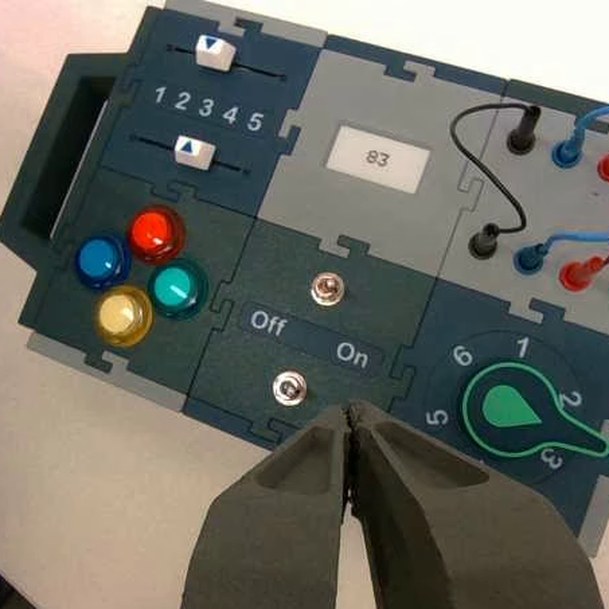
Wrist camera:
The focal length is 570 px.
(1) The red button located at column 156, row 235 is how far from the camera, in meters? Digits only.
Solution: 0.304
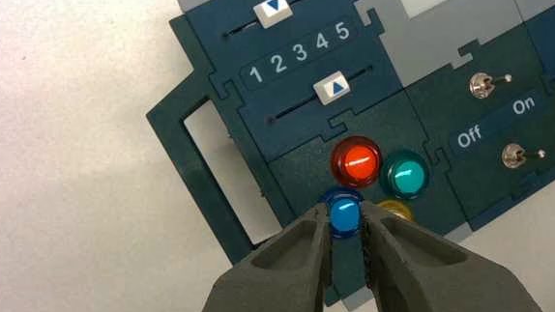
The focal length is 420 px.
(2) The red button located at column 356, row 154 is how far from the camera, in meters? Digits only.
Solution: 0.257
